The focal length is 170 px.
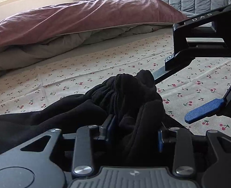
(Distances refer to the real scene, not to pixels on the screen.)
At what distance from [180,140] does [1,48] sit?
65.6 centimetres

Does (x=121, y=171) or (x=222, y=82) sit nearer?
(x=121, y=171)

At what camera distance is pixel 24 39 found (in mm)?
541

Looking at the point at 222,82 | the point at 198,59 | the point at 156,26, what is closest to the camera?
the point at 222,82

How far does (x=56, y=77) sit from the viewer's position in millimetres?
442

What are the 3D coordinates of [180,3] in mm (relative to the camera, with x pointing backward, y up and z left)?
(-1132, 697, -492)

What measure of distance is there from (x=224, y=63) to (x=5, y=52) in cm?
73.0

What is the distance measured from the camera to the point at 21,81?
466mm

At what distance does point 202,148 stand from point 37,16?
2.359 ft

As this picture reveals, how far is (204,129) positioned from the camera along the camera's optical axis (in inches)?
8.91

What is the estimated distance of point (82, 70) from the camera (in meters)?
0.473

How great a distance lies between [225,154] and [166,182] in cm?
3.2

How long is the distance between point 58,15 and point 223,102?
65.2 cm

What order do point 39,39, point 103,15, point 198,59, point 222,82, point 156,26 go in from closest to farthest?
1. point 222,82
2. point 198,59
3. point 39,39
4. point 103,15
5. point 156,26

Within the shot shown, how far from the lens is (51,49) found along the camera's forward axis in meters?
0.600

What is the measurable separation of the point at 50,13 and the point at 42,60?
20.8cm

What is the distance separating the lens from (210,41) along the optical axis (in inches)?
4.63

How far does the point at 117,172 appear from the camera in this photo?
63 mm

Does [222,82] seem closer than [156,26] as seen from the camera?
Yes

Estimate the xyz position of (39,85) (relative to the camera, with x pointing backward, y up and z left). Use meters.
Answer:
(-0.409, 0.017, 0.195)

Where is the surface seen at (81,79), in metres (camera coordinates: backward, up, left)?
(-0.417, 0.034, 0.085)

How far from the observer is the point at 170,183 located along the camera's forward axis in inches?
2.17
